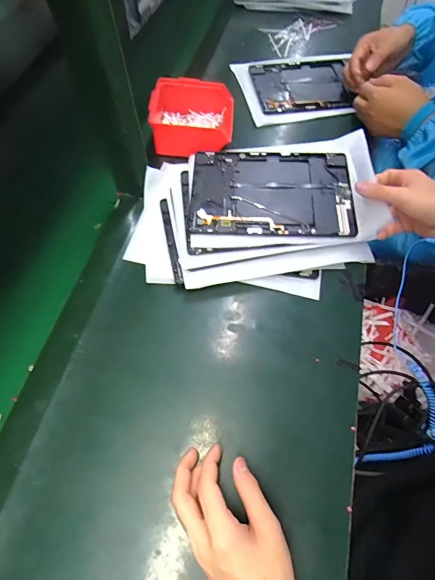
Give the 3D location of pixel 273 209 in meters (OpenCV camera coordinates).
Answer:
(0.082, -0.118, 0.507)

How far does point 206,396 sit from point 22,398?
8.49 inches

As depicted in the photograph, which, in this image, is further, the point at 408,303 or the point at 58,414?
the point at 408,303

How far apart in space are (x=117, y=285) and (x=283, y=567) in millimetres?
356

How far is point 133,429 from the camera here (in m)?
0.394

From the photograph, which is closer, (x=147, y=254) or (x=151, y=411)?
(x=151, y=411)

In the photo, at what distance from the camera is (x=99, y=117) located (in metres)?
0.433

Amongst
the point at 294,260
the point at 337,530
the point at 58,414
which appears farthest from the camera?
the point at 294,260

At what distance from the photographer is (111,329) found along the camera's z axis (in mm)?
439

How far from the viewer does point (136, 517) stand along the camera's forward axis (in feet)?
1.183

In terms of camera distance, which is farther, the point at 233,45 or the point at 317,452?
the point at 233,45

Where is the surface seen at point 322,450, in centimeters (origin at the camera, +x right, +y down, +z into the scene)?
(11.8, 17.9, 38.6)

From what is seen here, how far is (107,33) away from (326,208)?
346mm

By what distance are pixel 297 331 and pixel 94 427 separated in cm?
27.4

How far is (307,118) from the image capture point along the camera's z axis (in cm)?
66.8

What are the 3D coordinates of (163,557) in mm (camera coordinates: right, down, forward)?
(-54, 266, 344)

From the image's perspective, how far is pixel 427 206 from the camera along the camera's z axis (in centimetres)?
41.9

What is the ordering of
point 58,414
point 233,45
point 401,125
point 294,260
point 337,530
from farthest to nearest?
point 233,45 > point 401,125 > point 294,260 > point 58,414 > point 337,530

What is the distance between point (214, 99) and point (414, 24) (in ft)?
1.301

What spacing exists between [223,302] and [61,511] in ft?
0.963

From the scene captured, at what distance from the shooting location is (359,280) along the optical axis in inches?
19.46

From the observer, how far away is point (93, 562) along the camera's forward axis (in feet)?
1.116

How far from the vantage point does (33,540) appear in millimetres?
341
